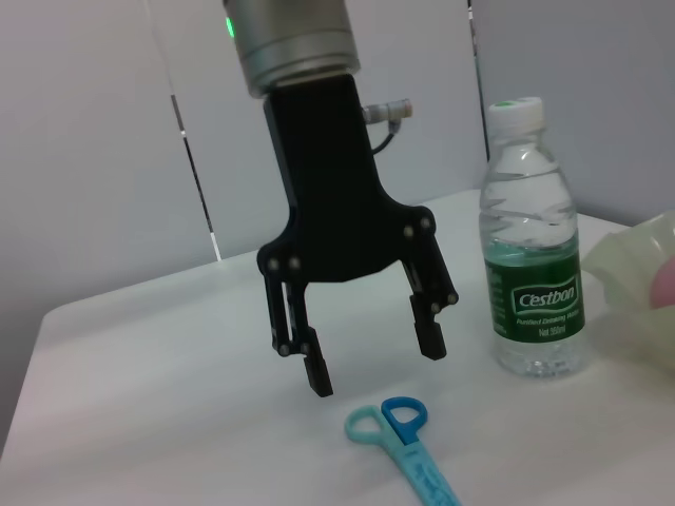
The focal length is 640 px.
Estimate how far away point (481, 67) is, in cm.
86.6
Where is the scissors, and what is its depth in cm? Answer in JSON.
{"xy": [406, 448], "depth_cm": 36.9}
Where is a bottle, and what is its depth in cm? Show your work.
Pixel: (533, 265)
Endpoints: (519, 98), (539, 376)
Apparent span = sqrt((539 - 519)^2 + (376 - 98)^2) = 279 px
True span: about 17.6 cm
Distance from the camera = focal length * true span / apparent span = 640 * 17.6 / 279 = 40.4 cm
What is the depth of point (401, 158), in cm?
87.5
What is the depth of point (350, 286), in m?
0.65
